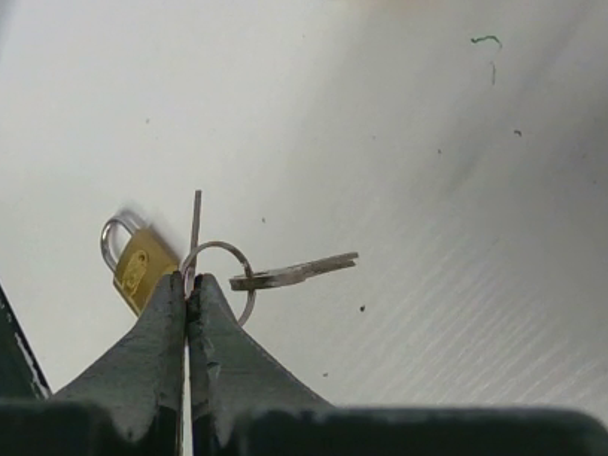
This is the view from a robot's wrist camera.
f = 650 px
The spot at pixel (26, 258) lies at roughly 16.4 inches from the camera.
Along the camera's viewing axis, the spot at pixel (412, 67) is 9.5 inches out.
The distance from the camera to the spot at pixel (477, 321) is 8.9 inches.
